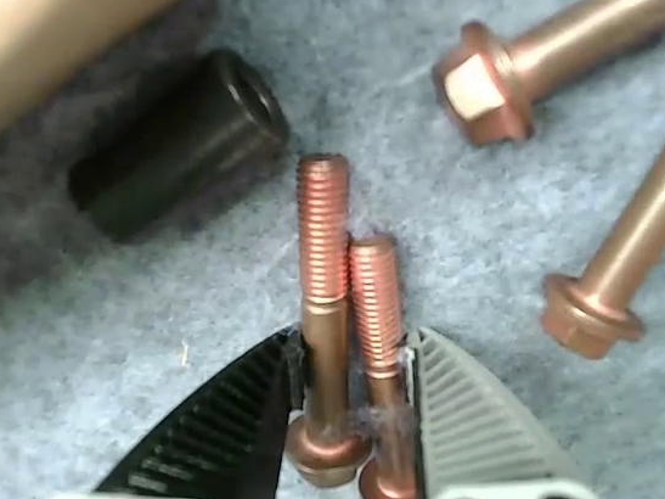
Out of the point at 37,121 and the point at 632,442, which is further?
the point at 632,442

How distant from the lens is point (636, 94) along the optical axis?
0.324 ft

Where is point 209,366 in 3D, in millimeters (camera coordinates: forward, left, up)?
(132, 30, -28)

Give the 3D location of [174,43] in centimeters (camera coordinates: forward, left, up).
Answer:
(9.9, 2.8, 3.7)

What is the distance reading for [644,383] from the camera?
0.126 meters

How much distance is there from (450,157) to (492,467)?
0.056 meters

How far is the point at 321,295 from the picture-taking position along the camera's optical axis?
111 mm

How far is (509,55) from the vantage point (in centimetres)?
9.4

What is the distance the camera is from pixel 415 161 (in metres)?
0.107

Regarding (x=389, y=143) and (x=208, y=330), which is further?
(x=208, y=330)

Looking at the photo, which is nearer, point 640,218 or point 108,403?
point 640,218

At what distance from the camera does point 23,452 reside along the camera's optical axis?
0.144m

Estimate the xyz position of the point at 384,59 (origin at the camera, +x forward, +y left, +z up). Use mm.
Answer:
(99, -9, 34)

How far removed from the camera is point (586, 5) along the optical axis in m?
0.090

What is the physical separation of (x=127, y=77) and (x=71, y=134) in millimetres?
17

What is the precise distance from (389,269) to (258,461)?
4.5 cm

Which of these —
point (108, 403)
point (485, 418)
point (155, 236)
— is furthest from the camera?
point (108, 403)

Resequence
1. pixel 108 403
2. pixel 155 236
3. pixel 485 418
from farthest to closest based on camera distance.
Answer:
pixel 108 403 > pixel 155 236 > pixel 485 418

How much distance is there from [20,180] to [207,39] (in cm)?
4.9

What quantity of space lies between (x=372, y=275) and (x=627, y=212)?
51 mm

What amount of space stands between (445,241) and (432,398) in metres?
0.033

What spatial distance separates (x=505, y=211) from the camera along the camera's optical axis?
0.363ft

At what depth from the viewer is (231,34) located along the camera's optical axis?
0.098 m
